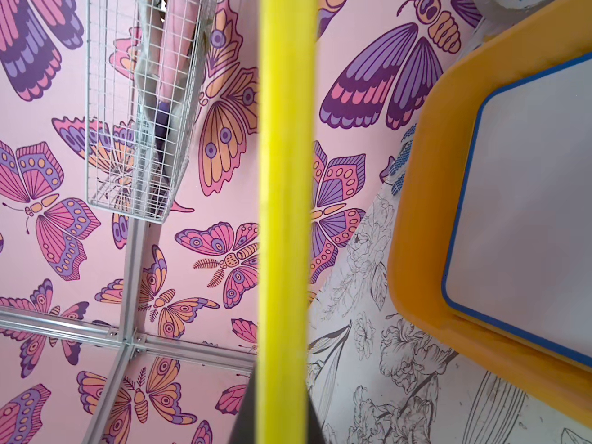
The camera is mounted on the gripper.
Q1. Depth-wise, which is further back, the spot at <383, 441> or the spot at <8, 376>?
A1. The spot at <8, 376>.

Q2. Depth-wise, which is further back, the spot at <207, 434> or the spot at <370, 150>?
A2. The spot at <207, 434>.

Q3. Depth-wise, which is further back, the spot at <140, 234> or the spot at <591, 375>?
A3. The spot at <140, 234>.

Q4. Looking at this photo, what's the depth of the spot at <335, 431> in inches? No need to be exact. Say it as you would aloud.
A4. Twenty inches.

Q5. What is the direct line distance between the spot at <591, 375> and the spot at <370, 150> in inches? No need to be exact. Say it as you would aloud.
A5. Fourteen inches.

